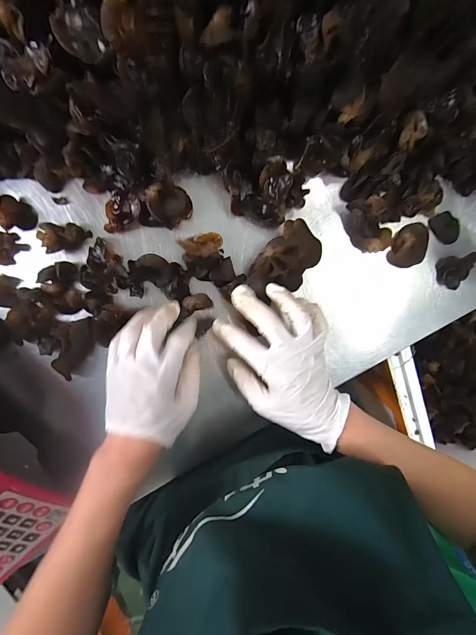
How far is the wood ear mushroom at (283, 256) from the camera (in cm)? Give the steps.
Endpoints: (310, 231), (257, 297)
Real span ≈ 8.5 cm
Span in the image = √((310 − 257)² + (297 − 231)²) = 85 px
Focal length ≈ 310 px
Depth = focal length × real span ÷ span in the image = 310 × 8.5 ÷ 85 = 31.0 cm
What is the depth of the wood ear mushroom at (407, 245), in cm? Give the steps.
Endpoints: (408, 224), (408, 268)
Real span ≈ 4.8 cm
Span in the image = 268 − 224 = 44 px
Depth = focal length × real span ÷ span in the image = 310 × 4.8 ÷ 44 = 33.8 cm
